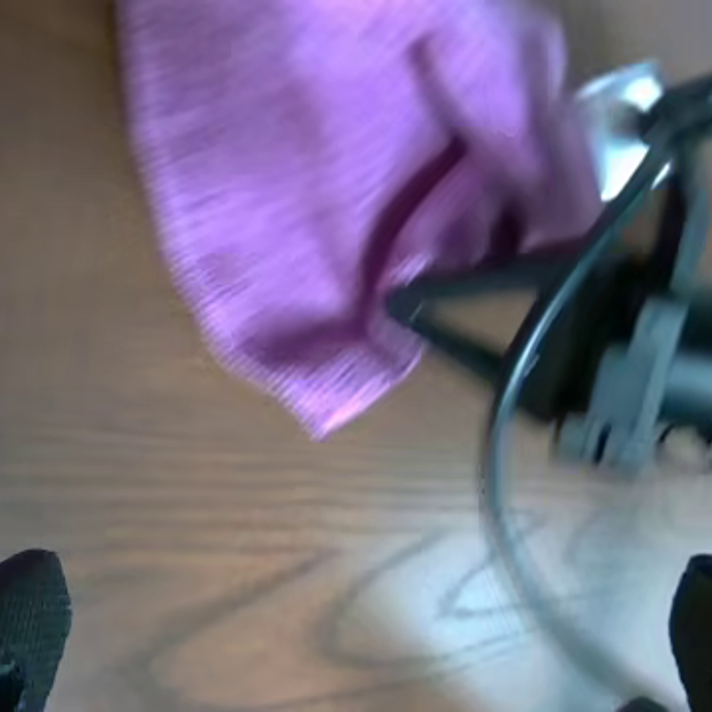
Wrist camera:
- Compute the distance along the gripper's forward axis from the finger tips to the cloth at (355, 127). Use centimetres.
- 21.2 cm
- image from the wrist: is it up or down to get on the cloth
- up
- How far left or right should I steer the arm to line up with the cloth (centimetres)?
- 0.3 cm to the left
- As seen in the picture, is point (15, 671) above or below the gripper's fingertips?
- below
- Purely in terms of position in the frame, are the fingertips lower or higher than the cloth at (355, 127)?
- lower
